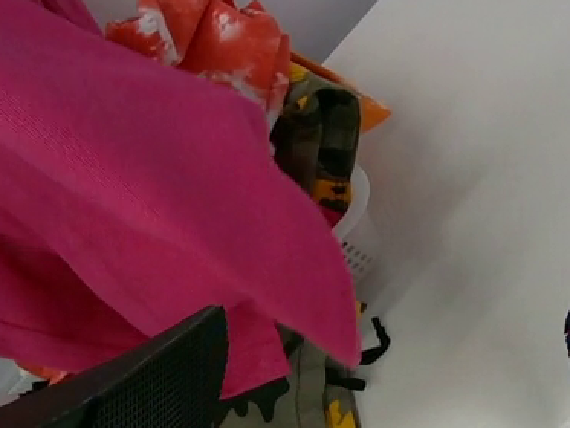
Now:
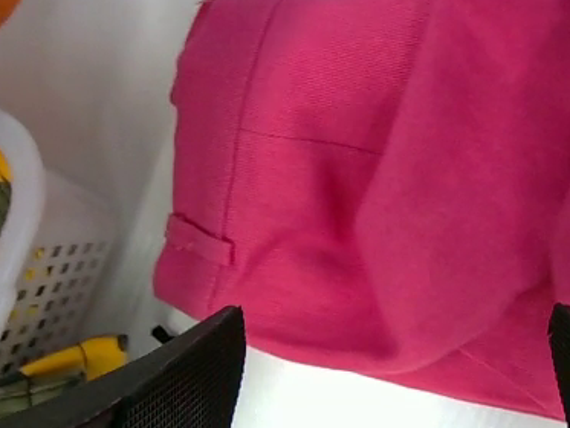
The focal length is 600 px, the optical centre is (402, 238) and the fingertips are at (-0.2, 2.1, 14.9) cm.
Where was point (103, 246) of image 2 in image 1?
[370, 260]
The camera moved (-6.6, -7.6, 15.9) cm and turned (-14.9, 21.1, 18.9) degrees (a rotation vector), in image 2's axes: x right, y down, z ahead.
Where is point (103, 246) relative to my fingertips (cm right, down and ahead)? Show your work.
Same point in image 1: (370, 260)
Lens distortion: small
Without the rotation = (370, 260) rotated by (14.9, -21.1, -18.9) degrees = (115, 148)
Shift in y = 148 - 246 = -98 px
Pixels from centre = 148 - 238 = -90 px
Depth = (focal length * move down - pixels from centre * move ahead) / shift = (600 * (-7.6) - (-90) * 15.9) / (-98) = (-4560 - (-1431)) / (-98) = -3129 / (-98) = 31.9 cm
Right of the camera = (x - centre x) * depth / focal length = (103 - 402) * 31.9 / 600 = -15.9 cm
Down from the camera = (y - centre y) * depth / focal length = (246 - 238) * 31.9 / 600 = 0.4 cm
Offset = (right, down, depth) - fingertips = (-15.9, 0.4, 31.9) - (-0.2, 2.1, 14.9) = (-15.7, -1.7, 17.0) cm
Is that point where the fingertips would close? no
